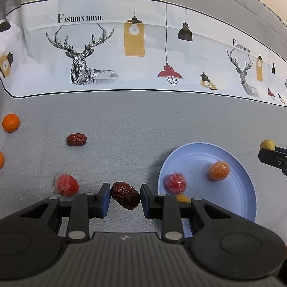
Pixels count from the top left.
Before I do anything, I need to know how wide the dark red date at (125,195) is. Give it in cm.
I'd estimate 2.1 centimeters.

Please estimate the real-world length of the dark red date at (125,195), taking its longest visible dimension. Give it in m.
Somewhere around 0.030 meters.

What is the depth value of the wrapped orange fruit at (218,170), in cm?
25.3 centimeters.

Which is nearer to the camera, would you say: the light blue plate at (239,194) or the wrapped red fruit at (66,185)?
The wrapped red fruit is closer.

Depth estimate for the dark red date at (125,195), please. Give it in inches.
Somewhere near 5.8 inches.

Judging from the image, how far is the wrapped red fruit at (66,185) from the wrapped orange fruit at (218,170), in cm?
Roughly 24.7 centimeters.

